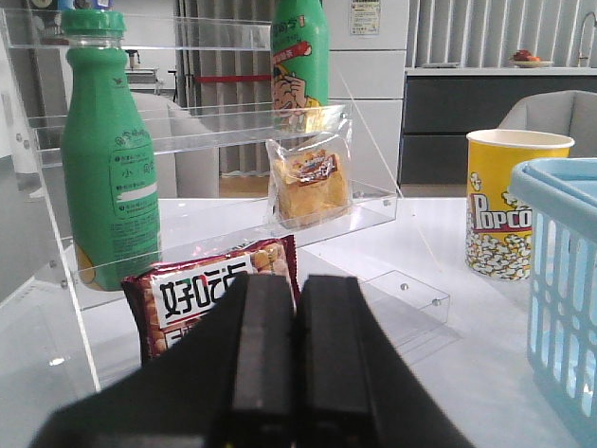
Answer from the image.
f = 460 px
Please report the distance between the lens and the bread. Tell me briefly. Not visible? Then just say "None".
The bread sits about 45.8 cm away.
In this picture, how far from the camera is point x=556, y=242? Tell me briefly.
Somewhere near 34.7 cm.
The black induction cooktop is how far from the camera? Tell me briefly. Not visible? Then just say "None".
None
